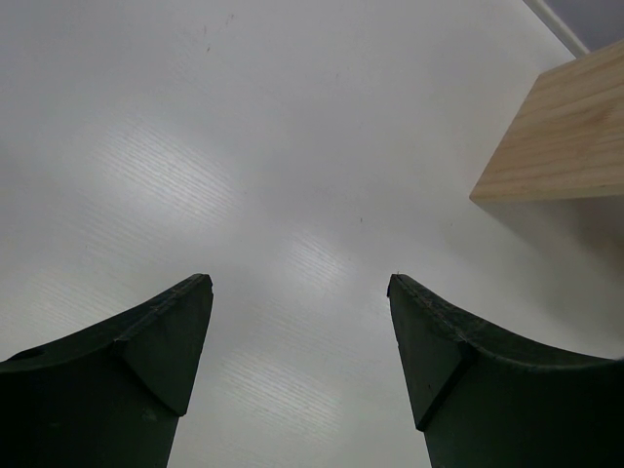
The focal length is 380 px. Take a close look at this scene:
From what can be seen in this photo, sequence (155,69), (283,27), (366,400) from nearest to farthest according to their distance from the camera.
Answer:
(155,69) < (283,27) < (366,400)

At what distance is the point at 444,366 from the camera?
8.8 centimetres

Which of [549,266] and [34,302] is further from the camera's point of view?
[549,266]

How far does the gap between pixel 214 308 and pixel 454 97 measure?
366 millimetres

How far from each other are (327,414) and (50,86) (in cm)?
41.4

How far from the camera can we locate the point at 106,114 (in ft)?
1.113

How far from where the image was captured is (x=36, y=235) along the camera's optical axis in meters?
0.325

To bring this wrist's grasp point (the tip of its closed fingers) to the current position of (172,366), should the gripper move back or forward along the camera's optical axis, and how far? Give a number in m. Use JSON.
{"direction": "back", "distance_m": 0.040}

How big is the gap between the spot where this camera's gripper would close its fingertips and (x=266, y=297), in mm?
249

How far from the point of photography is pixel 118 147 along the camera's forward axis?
0.343 m

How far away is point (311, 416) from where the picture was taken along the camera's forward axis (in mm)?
410

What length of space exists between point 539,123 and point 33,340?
55.9cm

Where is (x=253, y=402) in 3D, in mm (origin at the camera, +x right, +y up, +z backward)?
(-63, -167, -389)

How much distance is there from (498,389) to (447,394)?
27mm

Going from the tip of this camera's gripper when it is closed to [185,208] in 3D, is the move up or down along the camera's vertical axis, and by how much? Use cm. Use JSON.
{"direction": "up", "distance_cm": 4.6}

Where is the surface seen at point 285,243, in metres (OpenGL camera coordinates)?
(-0.031, -0.004, -0.395)

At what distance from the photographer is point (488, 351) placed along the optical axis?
0.072m

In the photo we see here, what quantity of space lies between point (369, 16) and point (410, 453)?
506 millimetres

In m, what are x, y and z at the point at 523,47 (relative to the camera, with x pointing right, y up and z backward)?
(0.267, 0.246, -0.484)

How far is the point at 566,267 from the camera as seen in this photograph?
1.707ft

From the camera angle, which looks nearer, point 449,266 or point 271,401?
point 271,401

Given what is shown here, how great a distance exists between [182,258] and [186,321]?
25.7cm

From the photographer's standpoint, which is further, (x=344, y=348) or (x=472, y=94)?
(x=472, y=94)

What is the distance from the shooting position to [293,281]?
1.309ft

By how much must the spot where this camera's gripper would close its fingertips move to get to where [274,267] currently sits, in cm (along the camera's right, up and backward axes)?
(-3.5, -1.3, -24.2)

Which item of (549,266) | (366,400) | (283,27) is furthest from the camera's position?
(549,266)

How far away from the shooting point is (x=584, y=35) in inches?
20.06
